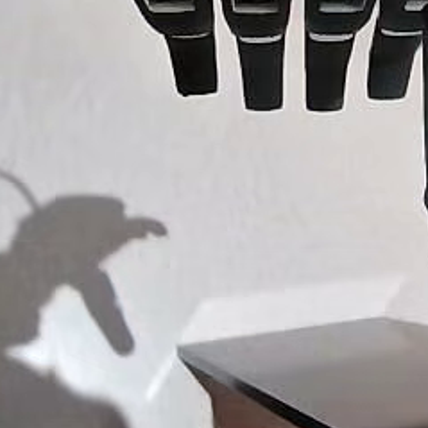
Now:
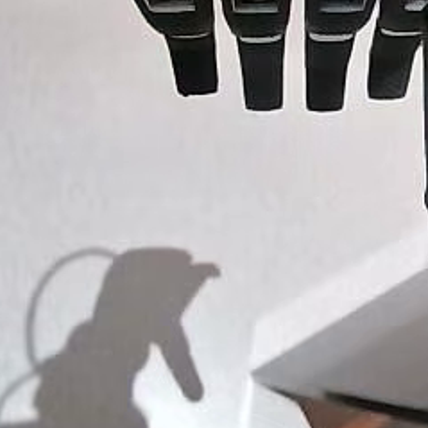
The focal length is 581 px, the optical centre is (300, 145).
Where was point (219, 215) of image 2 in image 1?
[208, 184]
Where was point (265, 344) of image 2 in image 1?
[205, 325]
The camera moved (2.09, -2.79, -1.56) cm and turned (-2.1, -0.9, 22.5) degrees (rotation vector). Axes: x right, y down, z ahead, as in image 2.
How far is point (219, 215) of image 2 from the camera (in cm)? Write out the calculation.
Match in image 1: (208, 184)
Lens distortion: small
Without the rotation = (208, 184) rotated by (2.1, 0.9, -22.5) degrees = (235, 193)
Disparity in y = 193 - 215 = -22 px
Pixels from centre = 193 - 145 = 48 px
Depth = (focal length * move down - pixels from centre * move ahead) / disparity = (581 * (-2.79) - 48 * (-1.56)) / (-22) = (-1620.99 - (-74.88)) / (-22) = -1546.11 / (-22) = 70.3 cm
